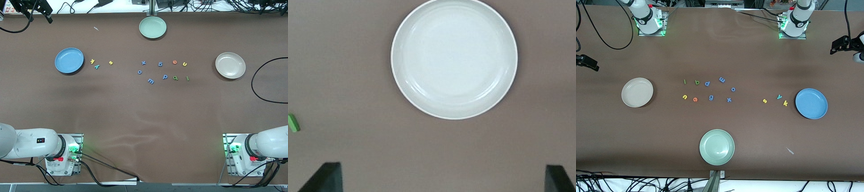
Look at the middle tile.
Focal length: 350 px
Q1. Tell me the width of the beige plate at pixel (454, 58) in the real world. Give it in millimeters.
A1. 200mm

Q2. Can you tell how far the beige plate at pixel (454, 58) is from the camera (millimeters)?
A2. 562mm

